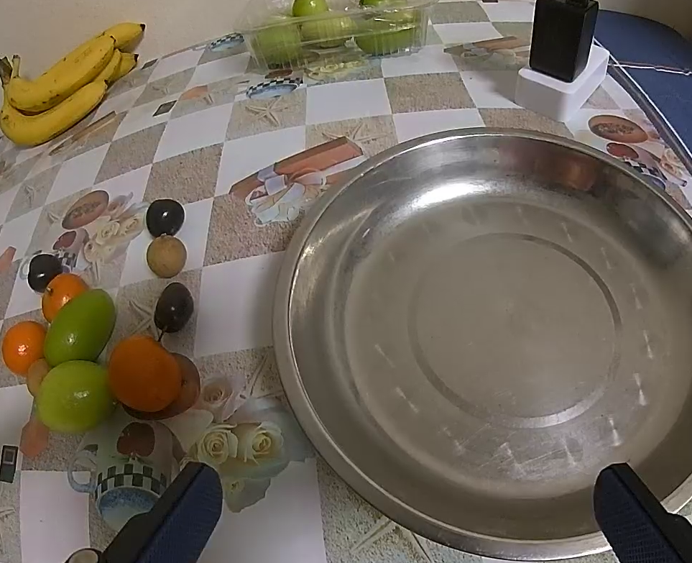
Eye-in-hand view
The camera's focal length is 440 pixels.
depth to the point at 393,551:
159 mm
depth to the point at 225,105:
370 mm
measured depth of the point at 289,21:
343 mm
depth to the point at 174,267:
256 mm
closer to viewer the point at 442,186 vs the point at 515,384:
the point at 515,384
